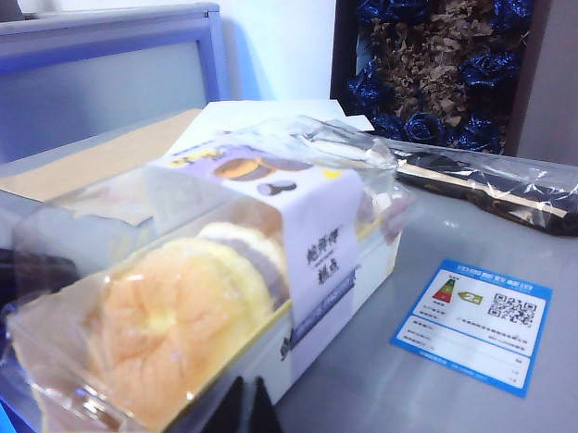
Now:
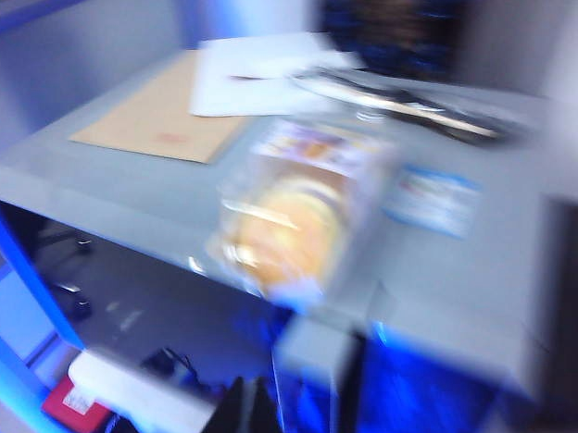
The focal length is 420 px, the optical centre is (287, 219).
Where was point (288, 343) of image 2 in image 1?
out of view
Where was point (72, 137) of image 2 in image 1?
out of view
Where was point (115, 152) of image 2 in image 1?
[31, 204]
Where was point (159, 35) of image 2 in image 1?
[179, 105]
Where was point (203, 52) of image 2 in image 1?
[203, 111]
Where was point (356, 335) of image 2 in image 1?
out of view
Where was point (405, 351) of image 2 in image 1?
out of view
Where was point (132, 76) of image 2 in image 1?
[113, 129]
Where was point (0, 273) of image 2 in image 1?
out of view
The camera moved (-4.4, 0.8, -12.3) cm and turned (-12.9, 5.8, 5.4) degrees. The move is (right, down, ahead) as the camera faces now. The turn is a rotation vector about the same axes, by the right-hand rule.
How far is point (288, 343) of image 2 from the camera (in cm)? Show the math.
Match in image 1: out of view, so can't triangulate
Estimated depth ≈ 23.3 cm
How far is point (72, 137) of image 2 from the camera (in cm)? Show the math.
Match in image 1: out of view, so can't triangulate
Estimated depth ≈ 39.4 cm
